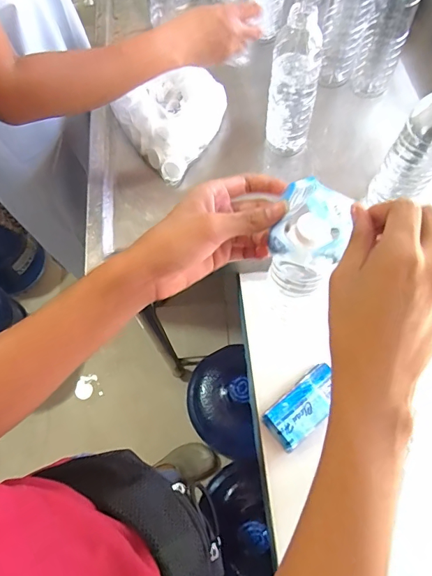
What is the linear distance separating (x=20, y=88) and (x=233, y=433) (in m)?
0.78

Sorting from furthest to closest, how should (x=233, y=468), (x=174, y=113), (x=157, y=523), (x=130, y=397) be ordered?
(x=130, y=397) > (x=233, y=468) > (x=174, y=113) > (x=157, y=523)

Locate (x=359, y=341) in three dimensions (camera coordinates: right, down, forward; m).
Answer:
(0.087, 0.032, 0.256)

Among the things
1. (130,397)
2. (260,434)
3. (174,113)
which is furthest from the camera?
(130,397)

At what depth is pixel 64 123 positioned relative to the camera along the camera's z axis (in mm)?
711

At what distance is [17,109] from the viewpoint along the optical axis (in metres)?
0.51

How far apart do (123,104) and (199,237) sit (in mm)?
408

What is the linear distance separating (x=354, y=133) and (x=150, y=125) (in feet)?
1.16

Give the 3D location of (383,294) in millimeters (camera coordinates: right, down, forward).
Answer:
(98, 4, 247)

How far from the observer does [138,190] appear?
2.010ft

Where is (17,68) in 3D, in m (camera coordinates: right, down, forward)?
(-0.241, -0.266, 0.478)

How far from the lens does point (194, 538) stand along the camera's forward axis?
0.41m

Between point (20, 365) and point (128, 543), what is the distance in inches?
7.19

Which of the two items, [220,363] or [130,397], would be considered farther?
[130,397]

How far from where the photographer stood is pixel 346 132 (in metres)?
0.71

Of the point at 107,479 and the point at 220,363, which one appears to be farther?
the point at 220,363

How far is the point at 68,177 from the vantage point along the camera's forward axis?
2.508 feet

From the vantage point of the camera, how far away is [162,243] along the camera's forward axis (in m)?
0.31

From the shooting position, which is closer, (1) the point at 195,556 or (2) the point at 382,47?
(1) the point at 195,556

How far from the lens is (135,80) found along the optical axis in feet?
1.77

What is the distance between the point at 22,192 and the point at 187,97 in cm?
37.8

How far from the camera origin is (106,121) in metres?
0.65

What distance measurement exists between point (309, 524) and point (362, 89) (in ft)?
2.11
